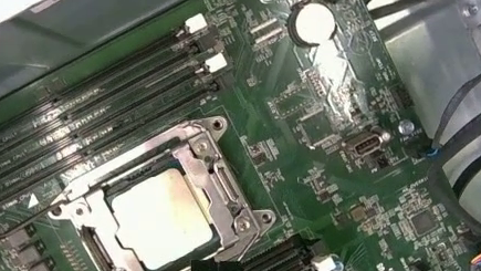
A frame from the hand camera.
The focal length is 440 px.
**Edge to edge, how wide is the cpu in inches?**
approximately 1.8 inches

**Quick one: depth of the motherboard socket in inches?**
approximately 8.8 inches

